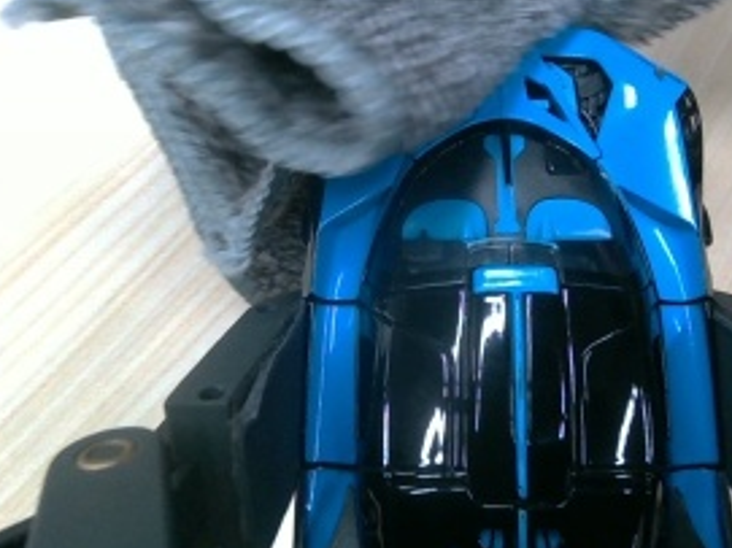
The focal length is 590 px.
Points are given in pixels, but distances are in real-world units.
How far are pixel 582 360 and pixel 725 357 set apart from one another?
20mm

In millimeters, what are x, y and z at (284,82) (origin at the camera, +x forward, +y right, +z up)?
(91, -12, 29)

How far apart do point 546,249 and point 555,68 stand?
0.032 m

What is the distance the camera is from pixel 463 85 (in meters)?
0.087

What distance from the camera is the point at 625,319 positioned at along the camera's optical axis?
77mm

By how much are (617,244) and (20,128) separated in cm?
18.0

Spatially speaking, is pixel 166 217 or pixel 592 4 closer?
pixel 592 4

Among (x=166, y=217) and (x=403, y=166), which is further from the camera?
(x=166, y=217)

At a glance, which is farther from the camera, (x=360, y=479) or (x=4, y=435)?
(x=4, y=435)

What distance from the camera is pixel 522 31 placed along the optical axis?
0.299ft

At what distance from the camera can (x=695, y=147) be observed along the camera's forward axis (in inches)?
3.35

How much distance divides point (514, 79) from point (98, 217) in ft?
0.426

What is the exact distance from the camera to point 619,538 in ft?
0.237

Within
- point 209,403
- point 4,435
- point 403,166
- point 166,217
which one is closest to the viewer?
point 209,403

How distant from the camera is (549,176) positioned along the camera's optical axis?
86 millimetres

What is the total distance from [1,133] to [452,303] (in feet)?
0.552

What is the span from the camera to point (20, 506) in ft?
0.481

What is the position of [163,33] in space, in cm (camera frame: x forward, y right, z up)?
(8.8, -2.8, 3.4)

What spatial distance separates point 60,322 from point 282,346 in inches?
4.36

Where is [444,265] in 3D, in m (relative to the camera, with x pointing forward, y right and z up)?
(0.082, 0.011, 0.001)

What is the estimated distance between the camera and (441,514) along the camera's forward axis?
75 millimetres

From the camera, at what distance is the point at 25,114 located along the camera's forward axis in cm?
19.2

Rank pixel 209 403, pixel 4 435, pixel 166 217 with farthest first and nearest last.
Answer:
pixel 166 217
pixel 4 435
pixel 209 403
